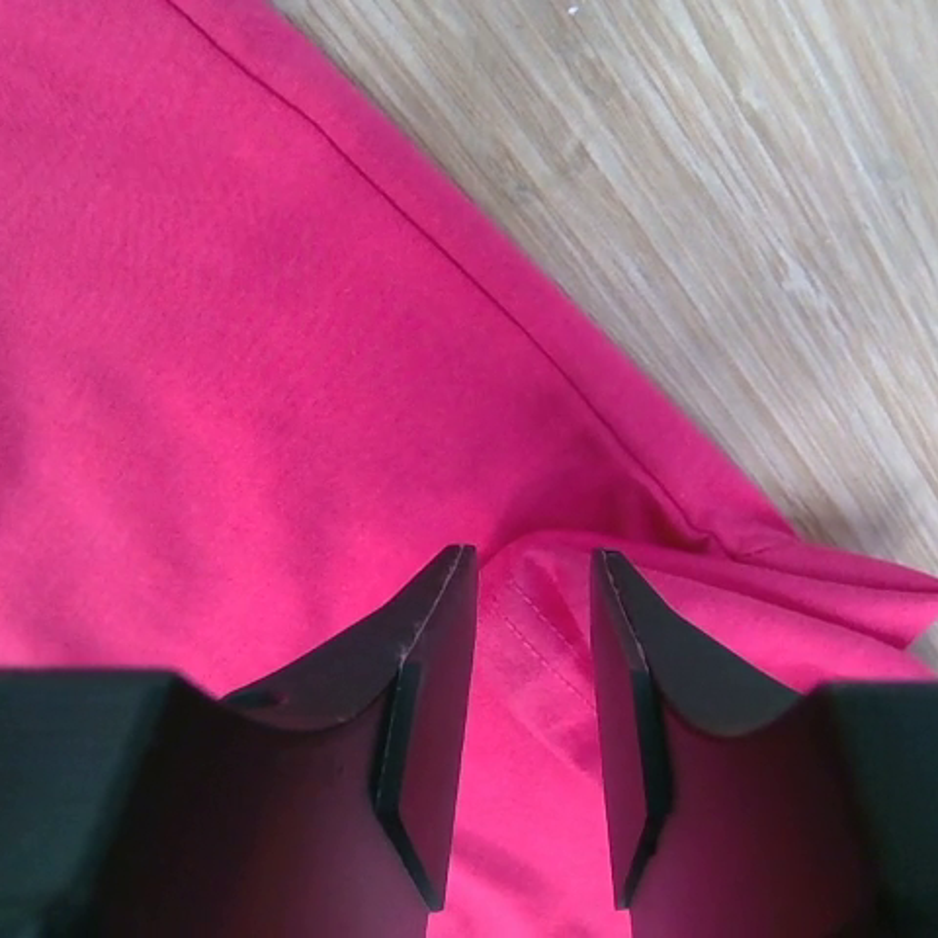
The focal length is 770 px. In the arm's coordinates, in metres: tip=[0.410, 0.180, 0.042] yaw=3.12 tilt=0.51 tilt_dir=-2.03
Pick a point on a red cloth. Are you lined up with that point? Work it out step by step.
Red cloth: at (237, 370)
Going straight down, the gripper lands at: (506, 508)
Gap right in the image ≈ -0.052 m
Gap up in the image ≈ 0.035 m
Image right, in the arm's axes = (cos(yaw), sin(yaw)) = (cos(3.12), sin(3.12)) = (-1.000, 0.022)
Image up, in the arm's axes = (-sin(yaw), cos(yaw)) = (-0.022, -1.000)
Move = gap right × image right + gap up × image up = -0.052 × (-1.000, 0.022) + 0.035 × (-0.022, -1.000) = (0.051, -0.036) m
Goal = tip + move = (0.410, 0.180) + (0.051, -0.036) = (0.461, 0.144) m
Length of the move = √(0.051² + (-0.036)²) = 0.062 m
Lined up (within 0.02 m)? 0.062 ≥ 0.02, so no
